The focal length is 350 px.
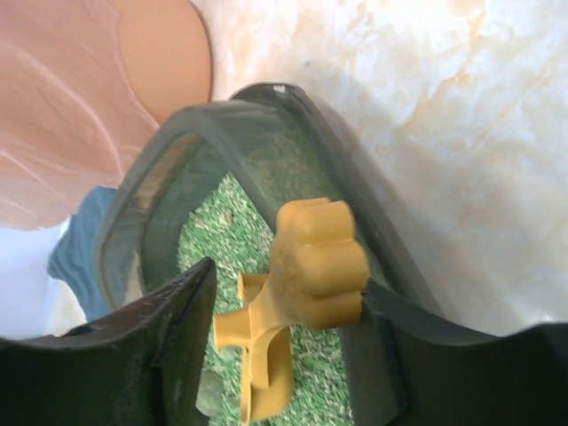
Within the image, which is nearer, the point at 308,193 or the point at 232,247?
the point at 308,193

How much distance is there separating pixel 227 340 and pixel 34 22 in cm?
24.2

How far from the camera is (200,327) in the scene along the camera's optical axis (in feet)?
0.377

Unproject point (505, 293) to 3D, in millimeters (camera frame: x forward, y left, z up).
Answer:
(188, -121, -42)

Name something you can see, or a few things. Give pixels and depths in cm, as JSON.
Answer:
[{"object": "scoop handle", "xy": [315, 253], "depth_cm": 9.9}]

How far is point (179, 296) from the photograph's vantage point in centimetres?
10.1

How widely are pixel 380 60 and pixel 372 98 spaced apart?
2.5cm

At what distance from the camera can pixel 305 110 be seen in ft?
0.648

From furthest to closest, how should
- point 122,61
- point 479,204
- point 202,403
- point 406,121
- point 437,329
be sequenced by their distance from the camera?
point 202,403 → point 122,61 → point 406,121 → point 479,204 → point 437,329

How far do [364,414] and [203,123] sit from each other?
148 millimetres

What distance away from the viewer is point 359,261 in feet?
0.328

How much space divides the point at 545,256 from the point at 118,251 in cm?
30.8

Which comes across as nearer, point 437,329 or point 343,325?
point 437,329

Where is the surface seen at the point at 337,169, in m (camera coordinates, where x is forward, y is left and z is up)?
(0.182, -0.028, 0.025)

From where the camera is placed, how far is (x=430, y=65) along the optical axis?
21.0cm

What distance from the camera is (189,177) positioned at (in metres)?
0.304

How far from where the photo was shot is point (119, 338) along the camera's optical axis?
0.064 meters

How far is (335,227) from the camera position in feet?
0.332
